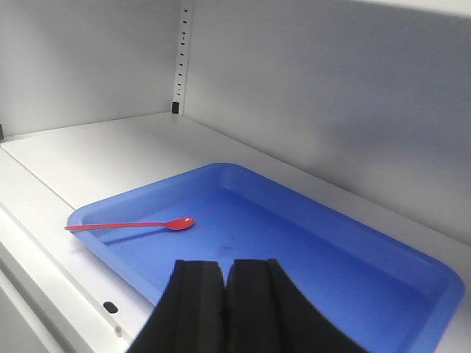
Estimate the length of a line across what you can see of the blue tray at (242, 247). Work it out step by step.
Real size ~ 36.0 cm
Edge pixels: (90, 204), (455, 308)
Size in pixels = sqrt((455 - 90)**2 + (308 - 204)**2) = 380 px
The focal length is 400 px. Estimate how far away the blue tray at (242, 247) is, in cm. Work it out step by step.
Distance from the camera = focal length * real size / size in pixels = 400 * 36.0 / 380 = 37.9 cm
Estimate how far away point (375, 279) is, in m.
0.422
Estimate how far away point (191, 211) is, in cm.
48.9
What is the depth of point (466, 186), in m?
0.511
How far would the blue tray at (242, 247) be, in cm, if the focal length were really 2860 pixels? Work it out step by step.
Distance from the camera = focal length * real size / size in pixels = 2860 * 36.0 / 380 = 270.9 cm
